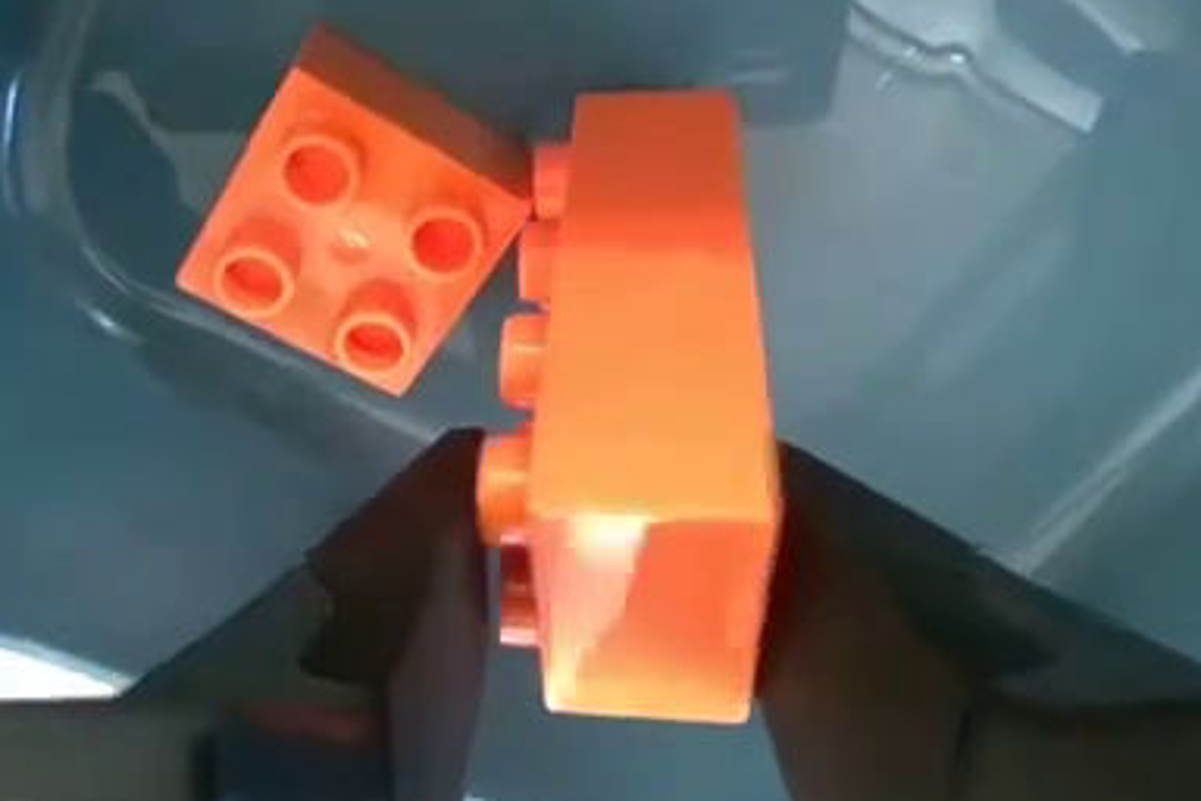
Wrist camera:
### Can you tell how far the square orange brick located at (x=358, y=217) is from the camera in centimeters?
12 cm.

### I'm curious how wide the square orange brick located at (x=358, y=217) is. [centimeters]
3 cm.

